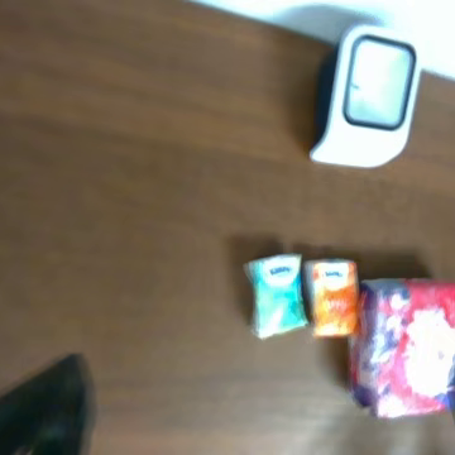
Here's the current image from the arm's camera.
1. What is the depth value of the pale green packet?
(a) 645mm (b) 244mm (c) 1051mm (d) 396mm
(d) 396mm
